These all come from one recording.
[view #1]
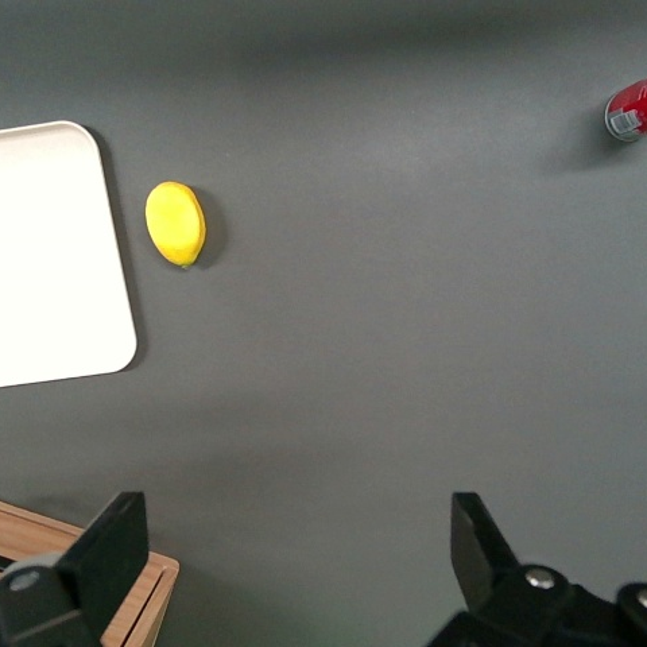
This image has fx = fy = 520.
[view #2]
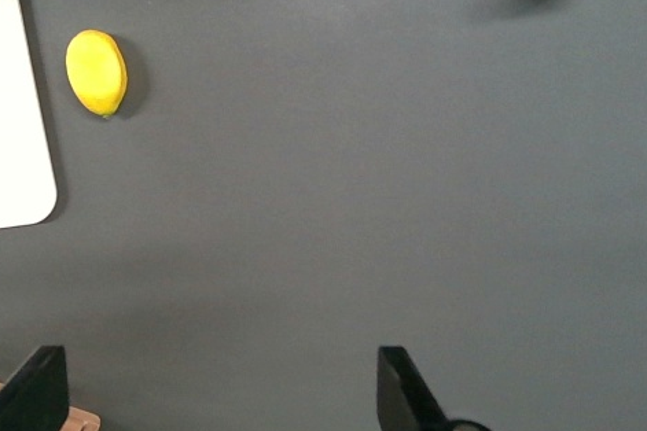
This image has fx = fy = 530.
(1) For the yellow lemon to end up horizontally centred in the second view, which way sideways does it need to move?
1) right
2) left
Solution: 1
